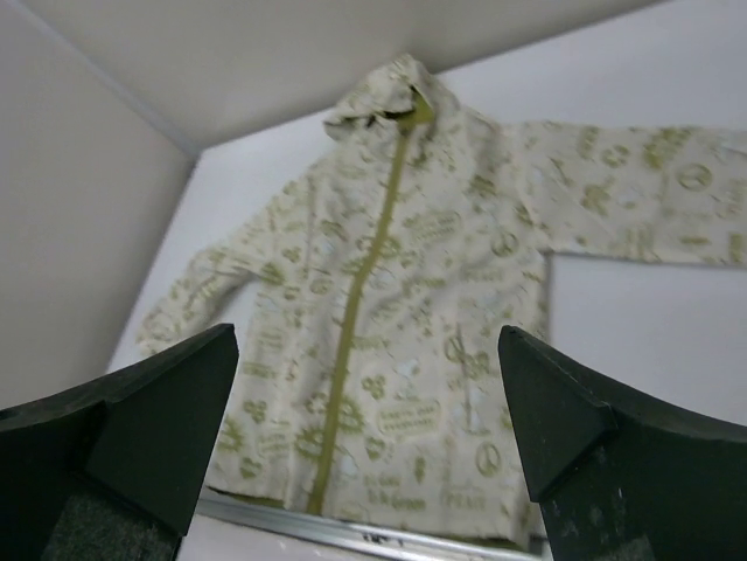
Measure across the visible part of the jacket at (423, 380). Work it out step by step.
True size ≈ 53.7 cm
Edges: (391, 526), (482, 114)
Size in pixels = √((482 - 391)² + (526 - 114)²) = 422 px
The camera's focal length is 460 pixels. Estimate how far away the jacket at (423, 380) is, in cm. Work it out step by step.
Depth = focal length × true size / size in pixels = 460 × 53.7 / 422 = 58.5 cm
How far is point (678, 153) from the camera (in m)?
0.51
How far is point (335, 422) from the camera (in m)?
0.56
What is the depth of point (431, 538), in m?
0.45
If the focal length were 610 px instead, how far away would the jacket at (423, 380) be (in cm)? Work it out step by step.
Depth = focal length × true size / size in pixels = 610 × 53.7 / 422 = 77.6 cm
